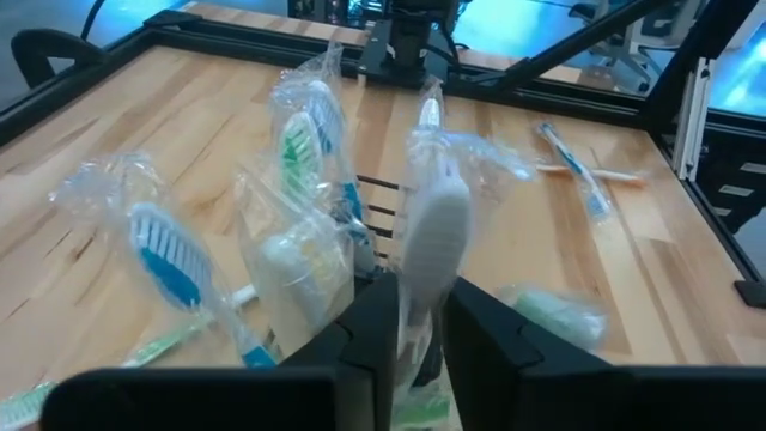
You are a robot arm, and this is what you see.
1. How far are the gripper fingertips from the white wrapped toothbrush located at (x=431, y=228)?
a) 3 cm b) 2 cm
a
